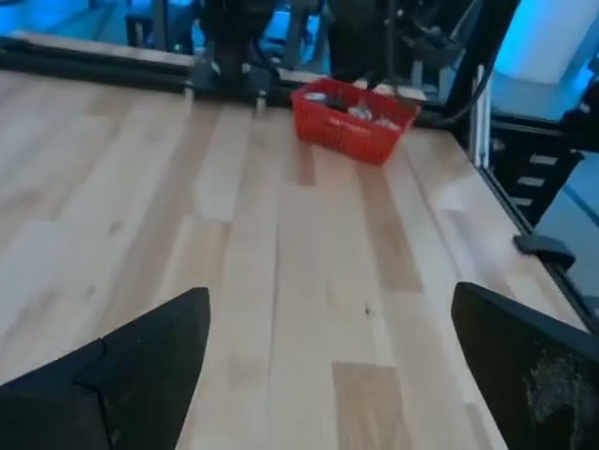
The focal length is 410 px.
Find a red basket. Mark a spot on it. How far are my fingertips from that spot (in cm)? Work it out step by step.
Where the fingertips would meet: pixel (337, 299), depth ≈ 11.0 cm
Red basket: pixel (351, 135), depth ≈ 51.6 cm
Forward = object depth − fingertip depth = 51.6 − 11.0 = 40.6 cm
Right of the fingertips ≈ 5.6 cm
Down from the fingertips ≈ -13.8 cm
Distance = √(forward² + right² + down²) = √(40.6² + 5.6² + (-13.8)²) = 43.2 cm
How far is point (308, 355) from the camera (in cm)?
28.6
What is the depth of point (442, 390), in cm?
28.0
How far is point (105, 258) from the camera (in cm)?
32.9
